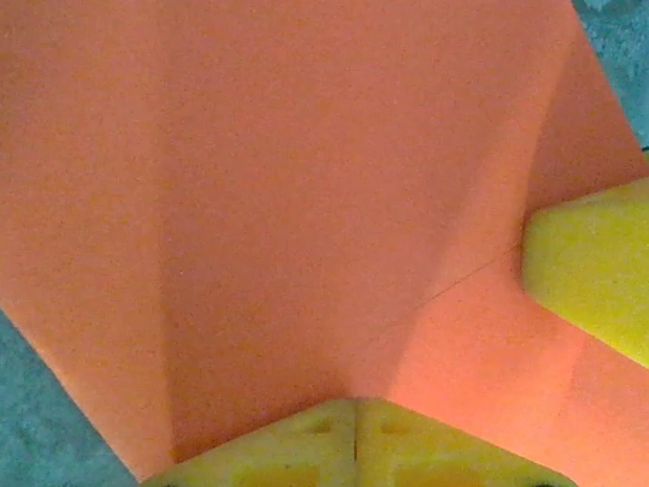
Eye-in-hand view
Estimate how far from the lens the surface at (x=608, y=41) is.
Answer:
About 0.125 m
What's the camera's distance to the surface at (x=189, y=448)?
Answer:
About 0.077 m
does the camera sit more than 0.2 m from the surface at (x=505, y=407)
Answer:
No
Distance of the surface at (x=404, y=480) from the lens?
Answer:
About 0.071 m
